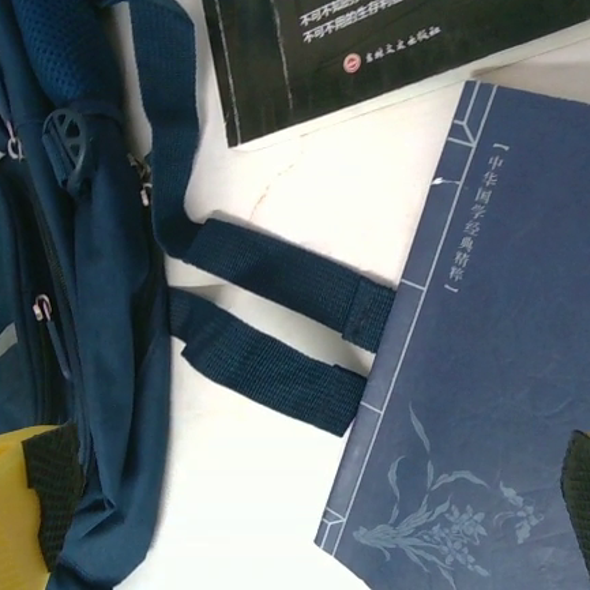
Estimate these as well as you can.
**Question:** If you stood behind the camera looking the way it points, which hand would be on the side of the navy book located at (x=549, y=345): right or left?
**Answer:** right

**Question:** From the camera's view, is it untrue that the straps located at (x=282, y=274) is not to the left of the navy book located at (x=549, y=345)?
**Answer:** yes

